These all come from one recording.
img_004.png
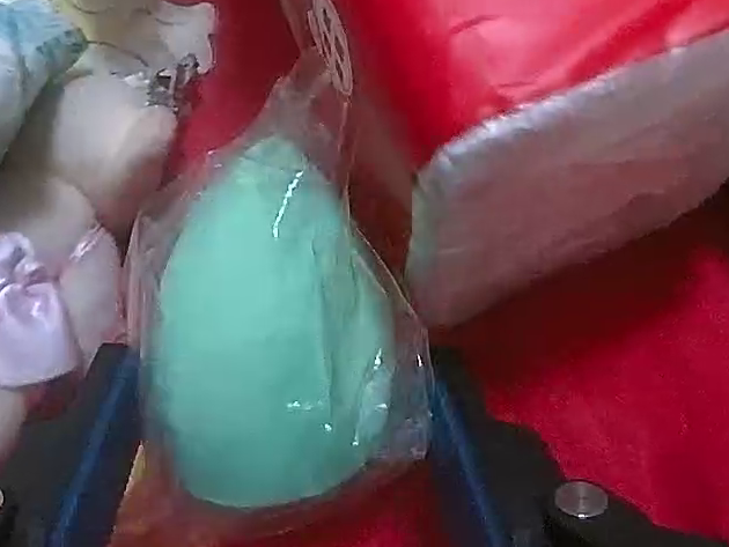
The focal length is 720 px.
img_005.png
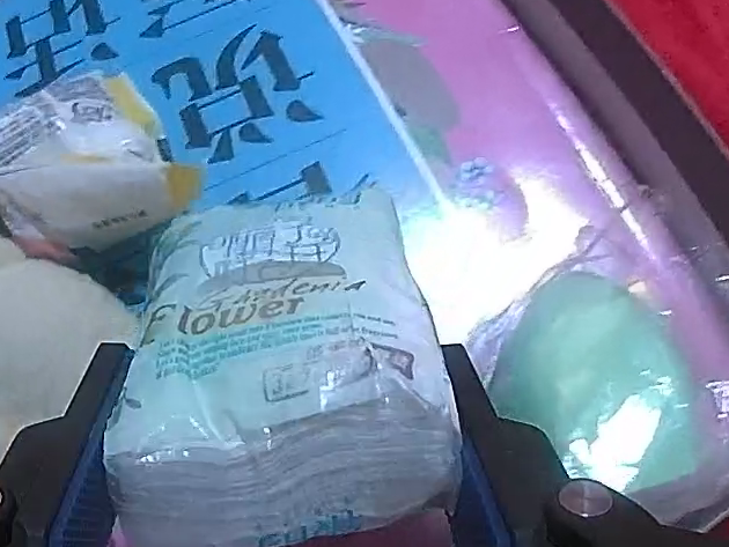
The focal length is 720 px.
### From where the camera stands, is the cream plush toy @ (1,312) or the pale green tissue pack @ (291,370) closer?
Checking the cream plush toy @ (1,312) against the pale green tissue pack @ (291,370), the one with less depth is the pale green tissue pack.

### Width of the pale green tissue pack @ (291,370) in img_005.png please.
To grasp the pale green tissue pack @ (291,370) in img_005.png, the gripper must open about 4.9 cm.

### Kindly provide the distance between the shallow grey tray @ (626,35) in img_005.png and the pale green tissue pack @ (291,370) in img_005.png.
Measured in 3D, the distance from the shallow grey tray @ (626,35) in img_005.png to the pale green tissue pack @ (291,370) in img_005.png is 11.6 cm.

